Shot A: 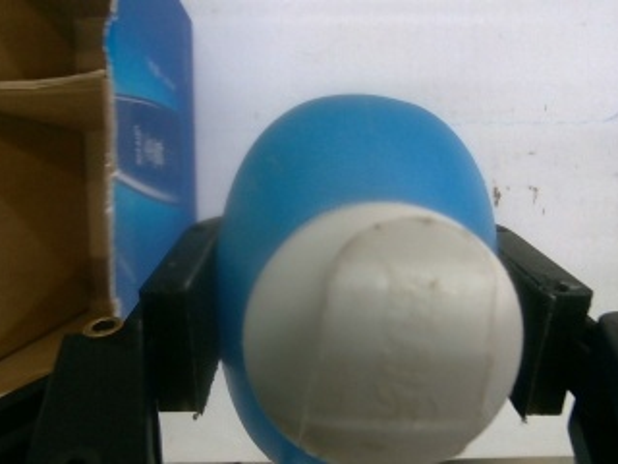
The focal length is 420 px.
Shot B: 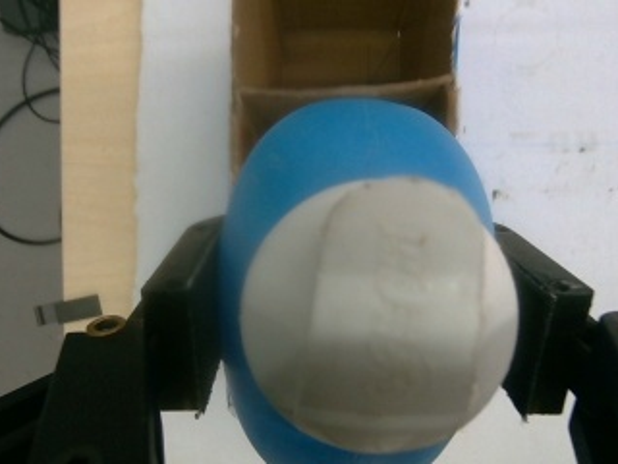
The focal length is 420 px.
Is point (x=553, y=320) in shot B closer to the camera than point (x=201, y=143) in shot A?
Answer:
Yes.
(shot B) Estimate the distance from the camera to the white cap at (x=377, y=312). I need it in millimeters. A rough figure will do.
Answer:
59 mm.
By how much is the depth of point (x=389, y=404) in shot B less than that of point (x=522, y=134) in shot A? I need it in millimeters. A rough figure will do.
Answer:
297 mm.
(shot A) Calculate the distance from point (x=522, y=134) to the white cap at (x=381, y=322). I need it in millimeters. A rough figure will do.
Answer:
356 mm.
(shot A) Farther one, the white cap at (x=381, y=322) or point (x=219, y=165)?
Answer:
Point (x=219, y=165).
